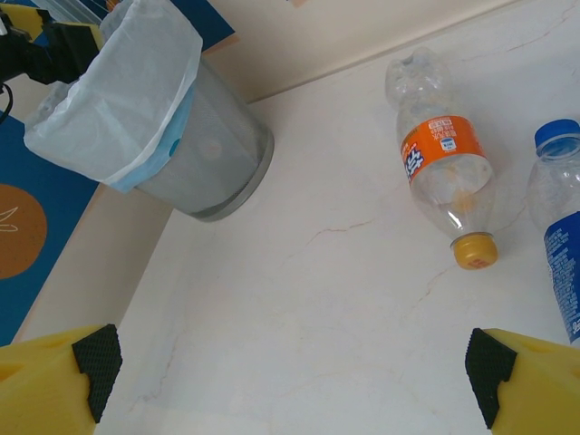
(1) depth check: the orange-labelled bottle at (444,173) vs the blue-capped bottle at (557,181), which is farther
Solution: the orange-labelled bottle
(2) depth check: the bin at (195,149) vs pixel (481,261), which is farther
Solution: the bin at (195,149)
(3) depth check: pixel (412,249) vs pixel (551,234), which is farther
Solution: pixel (412,249)
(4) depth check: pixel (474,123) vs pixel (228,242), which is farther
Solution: pixel (228,242)
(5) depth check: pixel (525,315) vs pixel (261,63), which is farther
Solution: pixel (261,63)
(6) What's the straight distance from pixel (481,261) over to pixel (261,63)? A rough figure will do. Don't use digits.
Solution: fifty-four centimetres
